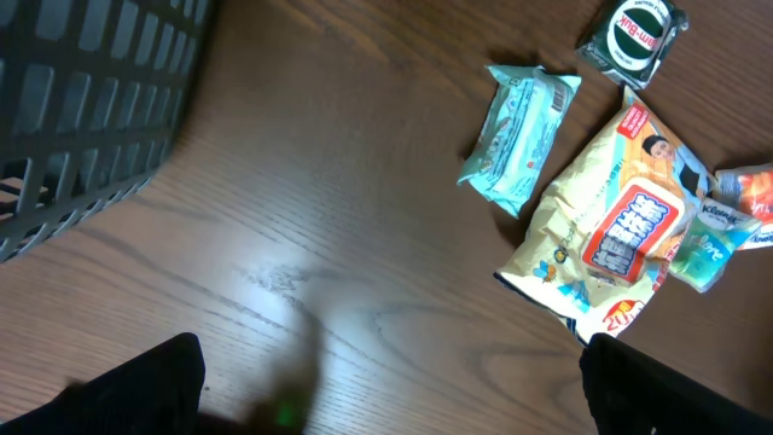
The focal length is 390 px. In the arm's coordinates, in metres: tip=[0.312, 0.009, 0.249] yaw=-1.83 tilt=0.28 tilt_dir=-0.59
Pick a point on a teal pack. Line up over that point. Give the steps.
Teal pack: pixel (722, 227)
Going straight down, the gripper lands at: (361, 200)
Error right in the picture ≈ 0.305 m
Error up in the picture ≈ -0.016 m
Picture right, in the arm's axes = (cos(yaw), sin(yaw)) = (cos(-1.83), sin(-1.83)) = (-0.256, -0.967)
Picture up, in the arm's axes = (-sin(yaw), cos(yaw)) = (0.967, -0.256)
Move = error right * picture right + error up * picture up = 0.305 * (-0.256, -0.967) + (-0.016) * (0.967, -0.256) = (-0.094, -0.291) m
Target = tip + move = (0.312, 0.009) + (-0.094, -0.291) = (0.218, -0.282) m
Distance to move = sqrt((-0.094)^2 + (-0.291)^2) = 0.306 m
Lined up to begin with (within 0.02 m)? 0.306 >= 0.02, so no
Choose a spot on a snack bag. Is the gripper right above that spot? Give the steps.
Snack bag: pixel (535, 94)
Going straight down, the gripper lands at: (361, 200)
Error right in the picture ≈ 0.133 m
Error up in the picture ≈ 0.088 m
Picture right, in the arm's axes = (cos(yaw), sin(yaw)) = (cos(-1.83), sin(-1.83)) = (-0.256, -0.967)
Picture up, in the arm's axes = (-sin(yaw), cos(yaw)) = (0.967, -0.256)
Move = error right * picture right + error up * picture up = 0.133 * (-0.256, -0.967) + 0.088 * (0.967, -0.256) = (0.051, -0.151) m
Target = tip + move = (0.312, 0.009) + (0.051, -0.151) = (0.363, -0.142) m
Distance to move = sqrt(0.051^2 + (-0.151)^2) = 0.159 m
Lined up (within 0.02 m)? 0.159 >= 0.02, so no
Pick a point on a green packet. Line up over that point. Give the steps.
Green packet: pixel (637, 25)
Going straight down, the gripper lands at: (361, 200)
Error right in the picture ≈ 0.217 m
Error up in the picture ≈ 0.145 m
Picture right, in the arm's axes = (cos(yaw), sin(yaw)) = (cos(-1.83), sin(-1.83)) = (-0.256, -0.967)
Picture up, in the arm's axes = (-sin(yaw), cos(yaw)) = (0.967, -0.256)
Move = error right * picture right + error up * picture up = 0.217 * (-0.256, -0.967) + 0.145 * (0.967, -0.256) = (0.085, -0.247) m
Target = tip + move = (0.312, 0.009) + (0.085, -0.247) = (0.397, -0.238) m
Distance to move = sqrt(0.085^2 + (-0.247)^2) = 0.261 m
Lined up to begin with (within 0.02 m)? 0.261 >= 0.02, so no
